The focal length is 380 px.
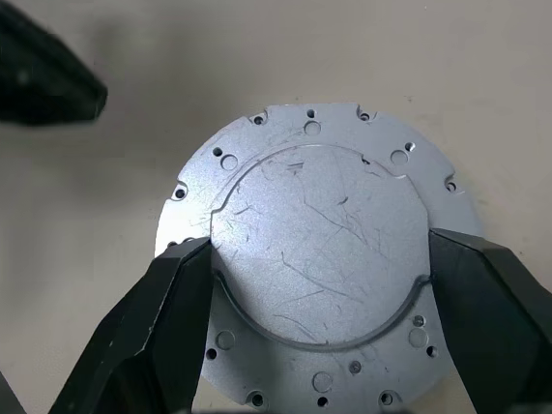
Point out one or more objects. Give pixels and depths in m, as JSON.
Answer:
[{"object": "single round silver metal puck", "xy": [314, 252], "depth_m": 0.095}]

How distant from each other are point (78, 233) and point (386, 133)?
0.107 metres

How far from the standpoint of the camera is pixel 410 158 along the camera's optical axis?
4.06 inches

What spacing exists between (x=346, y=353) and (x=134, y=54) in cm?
12.5

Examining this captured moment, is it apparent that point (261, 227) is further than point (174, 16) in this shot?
No

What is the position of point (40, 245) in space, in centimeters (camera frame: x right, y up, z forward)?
(-8.3, -1.3, 13.3)

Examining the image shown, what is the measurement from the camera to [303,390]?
0.301ft

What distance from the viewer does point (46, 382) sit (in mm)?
126

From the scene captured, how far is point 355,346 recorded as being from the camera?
92 millimetres

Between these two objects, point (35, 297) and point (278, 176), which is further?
point (35, 297)

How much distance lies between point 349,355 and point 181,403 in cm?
4.1

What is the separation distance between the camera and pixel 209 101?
14.0 cm

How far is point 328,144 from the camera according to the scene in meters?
0.104

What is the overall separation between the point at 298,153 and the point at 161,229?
4.2 cm

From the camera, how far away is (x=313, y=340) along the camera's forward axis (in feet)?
0.302

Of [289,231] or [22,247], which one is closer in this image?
[289,231]

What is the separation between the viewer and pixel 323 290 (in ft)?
0.306

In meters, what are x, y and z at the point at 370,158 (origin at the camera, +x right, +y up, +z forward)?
(0.025, 0.013, 0.103)
